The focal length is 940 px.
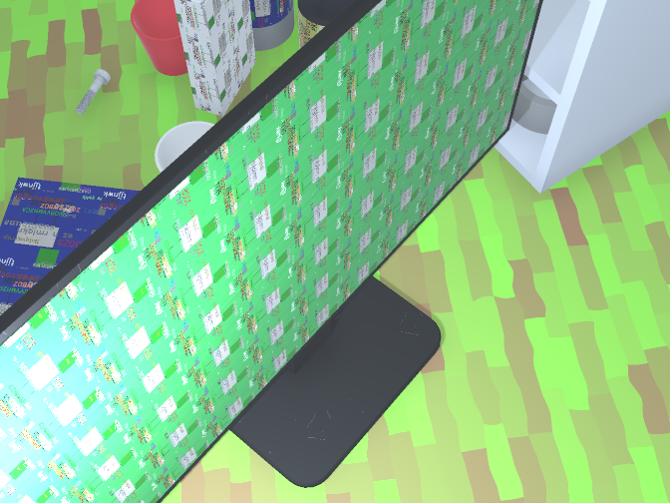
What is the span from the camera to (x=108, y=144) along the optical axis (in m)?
1.084

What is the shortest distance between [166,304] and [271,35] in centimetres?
62.7

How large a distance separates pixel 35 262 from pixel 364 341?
0.355m

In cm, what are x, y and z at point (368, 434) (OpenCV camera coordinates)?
(3.2, 17.7, 90.9)

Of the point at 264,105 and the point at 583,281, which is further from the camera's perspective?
the point at 583,281

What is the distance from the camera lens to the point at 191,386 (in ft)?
2.298

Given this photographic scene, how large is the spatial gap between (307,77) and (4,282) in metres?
0.536

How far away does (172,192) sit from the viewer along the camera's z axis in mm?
512

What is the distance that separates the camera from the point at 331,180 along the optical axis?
684 mm

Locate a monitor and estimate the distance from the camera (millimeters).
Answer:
(236,278), 651 millimeters

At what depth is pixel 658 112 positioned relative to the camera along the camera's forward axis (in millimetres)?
1089

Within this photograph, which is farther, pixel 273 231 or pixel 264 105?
pixel 273 231

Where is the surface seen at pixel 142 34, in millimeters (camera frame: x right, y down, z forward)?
(-222, -249, 1069)

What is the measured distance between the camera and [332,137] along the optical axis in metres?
0.641

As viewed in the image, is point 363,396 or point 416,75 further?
point 363,396

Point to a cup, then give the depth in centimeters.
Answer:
[160,26], 113.8 centimeters

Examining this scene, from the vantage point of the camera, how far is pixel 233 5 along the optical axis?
3.341ft

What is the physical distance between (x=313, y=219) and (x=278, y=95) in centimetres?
17.0

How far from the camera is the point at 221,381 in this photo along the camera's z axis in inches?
29.35

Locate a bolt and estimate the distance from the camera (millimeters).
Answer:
[98, 82], 1113 millimeters
